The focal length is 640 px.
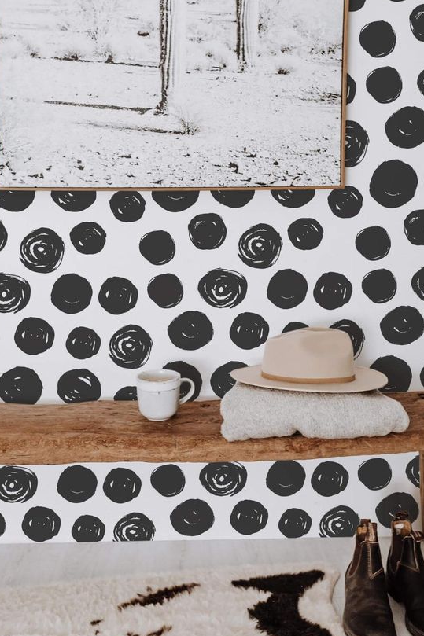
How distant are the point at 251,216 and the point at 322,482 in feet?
2.89

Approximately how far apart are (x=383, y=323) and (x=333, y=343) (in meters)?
0.34

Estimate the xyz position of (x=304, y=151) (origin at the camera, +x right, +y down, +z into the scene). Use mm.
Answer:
(275, -493, 1877)

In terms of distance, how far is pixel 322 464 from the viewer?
2090 millimetres

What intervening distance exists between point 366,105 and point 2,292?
4.05 ft

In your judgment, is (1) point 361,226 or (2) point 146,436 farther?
(1) point 361,226

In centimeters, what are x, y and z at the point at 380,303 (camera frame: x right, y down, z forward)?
(52, -5, 201)

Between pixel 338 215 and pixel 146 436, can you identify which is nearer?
pixel 146 436

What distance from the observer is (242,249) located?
1.96 meters

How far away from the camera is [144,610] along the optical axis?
173 centimetres

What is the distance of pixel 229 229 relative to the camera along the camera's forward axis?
1.94m

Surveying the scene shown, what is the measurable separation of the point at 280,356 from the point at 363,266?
1.48ft

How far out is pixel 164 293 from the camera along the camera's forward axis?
1.97 meters

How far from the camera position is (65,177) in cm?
185

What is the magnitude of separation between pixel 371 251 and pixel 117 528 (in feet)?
3.90

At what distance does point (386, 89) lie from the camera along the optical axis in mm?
1893

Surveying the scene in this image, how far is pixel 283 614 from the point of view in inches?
67.0

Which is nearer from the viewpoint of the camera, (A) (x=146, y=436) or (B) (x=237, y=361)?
(A) (x=146, y=436)

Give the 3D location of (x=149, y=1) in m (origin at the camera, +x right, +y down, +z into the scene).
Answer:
(-0.18, -0.90, 1.77)

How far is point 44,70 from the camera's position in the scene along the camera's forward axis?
70.5 inches

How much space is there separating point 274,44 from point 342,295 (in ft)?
2.55
